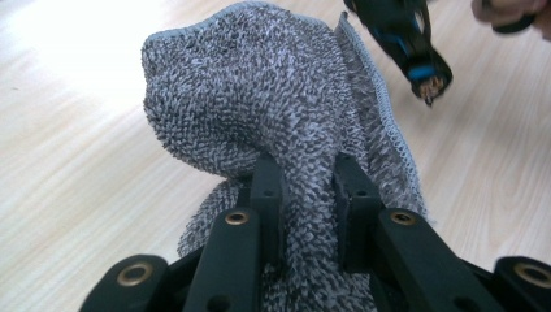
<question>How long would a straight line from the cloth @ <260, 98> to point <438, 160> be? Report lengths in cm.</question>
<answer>approx 22.3 centimetres</answer>
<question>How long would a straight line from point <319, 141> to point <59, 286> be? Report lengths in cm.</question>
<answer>approx 20.3 centimetres</answer>
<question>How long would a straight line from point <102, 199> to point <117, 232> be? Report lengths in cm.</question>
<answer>approx 3.0 centimetres</answer>
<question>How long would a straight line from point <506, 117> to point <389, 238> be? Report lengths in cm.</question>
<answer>approx 30.8 centimetres</answer>
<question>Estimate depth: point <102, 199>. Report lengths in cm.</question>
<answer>20.9 centimetres, roughly.</answer>
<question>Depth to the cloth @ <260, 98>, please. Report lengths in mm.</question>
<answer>Approximately 84 millimetres.</answer>
